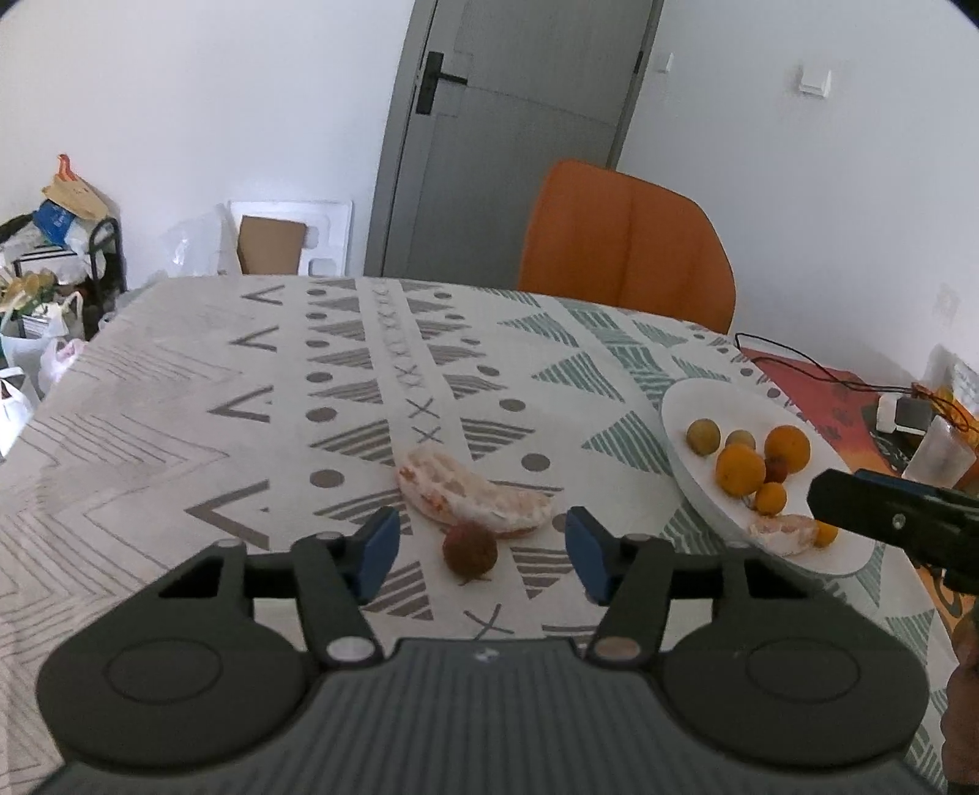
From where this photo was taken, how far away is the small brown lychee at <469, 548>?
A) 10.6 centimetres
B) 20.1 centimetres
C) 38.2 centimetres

B

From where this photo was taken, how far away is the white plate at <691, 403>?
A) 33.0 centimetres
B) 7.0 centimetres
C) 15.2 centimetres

A

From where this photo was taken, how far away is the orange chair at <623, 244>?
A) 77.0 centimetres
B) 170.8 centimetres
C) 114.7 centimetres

A

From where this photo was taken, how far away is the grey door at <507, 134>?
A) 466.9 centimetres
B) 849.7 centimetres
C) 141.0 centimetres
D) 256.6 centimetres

C

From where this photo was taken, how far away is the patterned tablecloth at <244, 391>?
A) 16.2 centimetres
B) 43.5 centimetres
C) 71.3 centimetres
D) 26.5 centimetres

D

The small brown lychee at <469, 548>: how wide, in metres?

0.026 metres.

